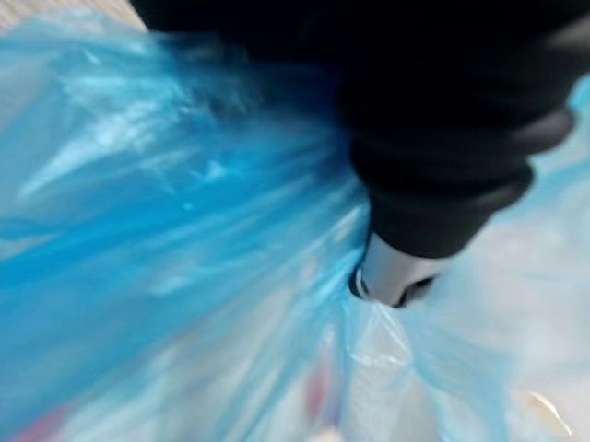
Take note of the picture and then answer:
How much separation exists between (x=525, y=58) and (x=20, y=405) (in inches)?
12.15

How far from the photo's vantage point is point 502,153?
112mm

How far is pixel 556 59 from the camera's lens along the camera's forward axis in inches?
3.38

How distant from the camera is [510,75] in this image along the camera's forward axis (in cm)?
9.1

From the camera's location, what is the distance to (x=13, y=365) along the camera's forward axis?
0.576 feet

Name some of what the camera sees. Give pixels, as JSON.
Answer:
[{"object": "bag", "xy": [185, 231]}]

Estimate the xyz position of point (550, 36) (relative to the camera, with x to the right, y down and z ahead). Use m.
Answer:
(0.073, -0.057, 0.081)

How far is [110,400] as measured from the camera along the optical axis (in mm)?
201

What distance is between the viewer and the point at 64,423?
0.180m

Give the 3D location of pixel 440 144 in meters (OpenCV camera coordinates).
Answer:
(0.055, -0.034, 0.112)

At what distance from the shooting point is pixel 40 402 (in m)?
0.176

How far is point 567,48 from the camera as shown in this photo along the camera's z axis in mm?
84
